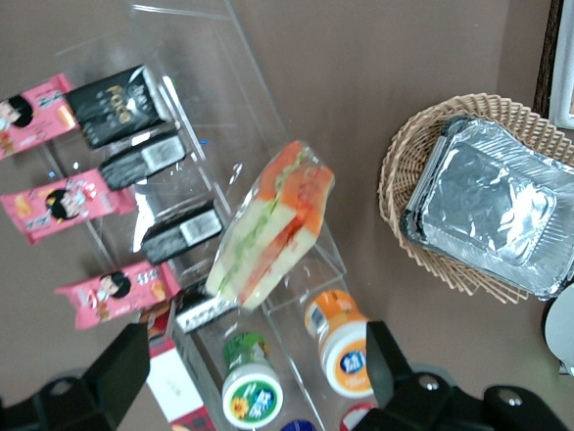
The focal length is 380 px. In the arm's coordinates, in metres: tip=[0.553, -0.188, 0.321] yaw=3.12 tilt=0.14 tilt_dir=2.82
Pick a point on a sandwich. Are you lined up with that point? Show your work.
Sandwich: pixel (271, 220)
Spot straight below the gripper: (249, 249)
Offset right in the picture ≈ 0.013 m
Offset up in the picture ≈ 0.024 m
Picture right, in the arm's axes = (cos(yaw), sin(yaw)) = (cos(3.12), sin(3.12)) = (-1.000, 0.022)
Picture up, in the arm's axes = (-sin(yaw), cos(yaw)) = (-0.022, -1.000)
Move = offset right · picture right + offset up · picture up = 0.013 · (-1.000, 0.022) + 0.024 · (-0.022, -1.000) = (-0.014, -0.024) m
Target = tip + move = (0.553, -0.188) + (-0.014, -0.024) = (0.539, -0.212) m
Length of the move = √((-0.014)² + (-0.024)²) = 0.028 m
Lined up (within 0.02 m)? 0.028 ≥ 0.02, so no
